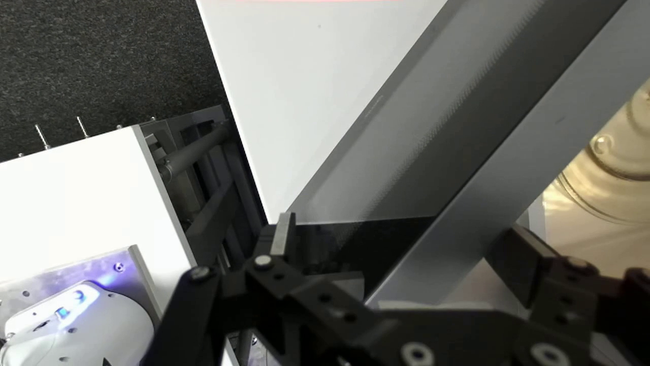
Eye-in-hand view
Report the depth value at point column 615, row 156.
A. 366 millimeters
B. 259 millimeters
A
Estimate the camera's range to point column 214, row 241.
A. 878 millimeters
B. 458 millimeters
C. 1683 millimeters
A
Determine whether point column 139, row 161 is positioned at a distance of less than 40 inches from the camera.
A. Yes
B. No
A
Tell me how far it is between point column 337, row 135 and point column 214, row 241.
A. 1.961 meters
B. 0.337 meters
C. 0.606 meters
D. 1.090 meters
C
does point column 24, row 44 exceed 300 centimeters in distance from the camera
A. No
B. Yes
A
